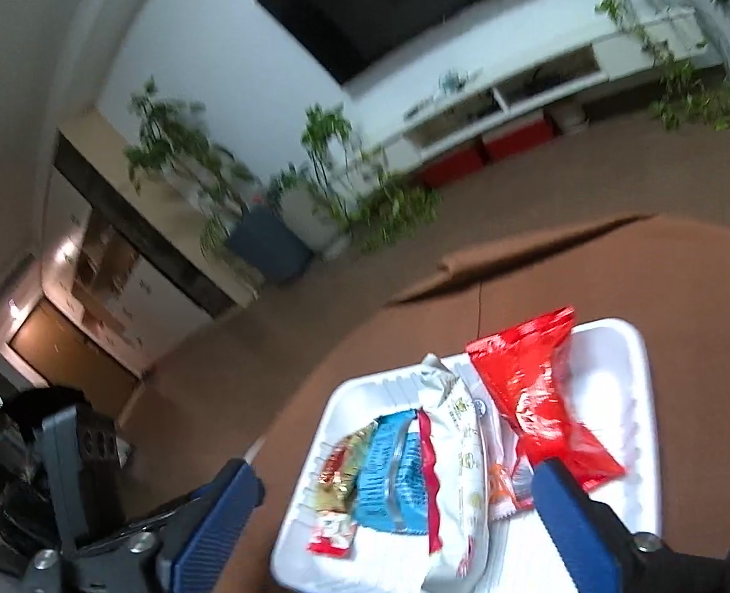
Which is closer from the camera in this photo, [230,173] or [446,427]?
[446,427]

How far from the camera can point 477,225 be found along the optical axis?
5.191 feet

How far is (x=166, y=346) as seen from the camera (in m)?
4.020

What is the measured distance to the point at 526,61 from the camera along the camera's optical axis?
4.759 feet

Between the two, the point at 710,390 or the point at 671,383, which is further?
the point at 671,383

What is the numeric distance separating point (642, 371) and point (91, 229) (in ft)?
13.359

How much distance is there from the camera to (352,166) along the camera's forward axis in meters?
2.089

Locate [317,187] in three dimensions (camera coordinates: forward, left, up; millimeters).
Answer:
(2270, 287, 666)

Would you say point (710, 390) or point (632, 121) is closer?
point (710, 390)

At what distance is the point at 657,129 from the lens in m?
1.181

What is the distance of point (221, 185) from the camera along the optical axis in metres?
2.449

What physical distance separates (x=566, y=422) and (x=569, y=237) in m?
0.234

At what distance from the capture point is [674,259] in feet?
0.792

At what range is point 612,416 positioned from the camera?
7.61 inches

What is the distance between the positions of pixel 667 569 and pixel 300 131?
8.142 feet

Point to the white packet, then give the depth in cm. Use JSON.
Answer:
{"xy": [456, 456], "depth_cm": 21.0}

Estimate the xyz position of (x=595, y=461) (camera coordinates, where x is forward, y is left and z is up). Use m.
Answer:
(0.164, -0.123, -0.084)

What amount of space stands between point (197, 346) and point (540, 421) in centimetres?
371.3
